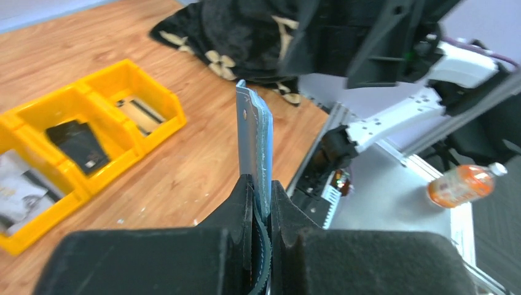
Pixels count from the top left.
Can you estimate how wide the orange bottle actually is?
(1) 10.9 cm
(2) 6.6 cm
(1) 10.9 cm
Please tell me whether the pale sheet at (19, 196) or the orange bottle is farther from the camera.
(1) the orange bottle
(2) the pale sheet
(1) the orange bottle
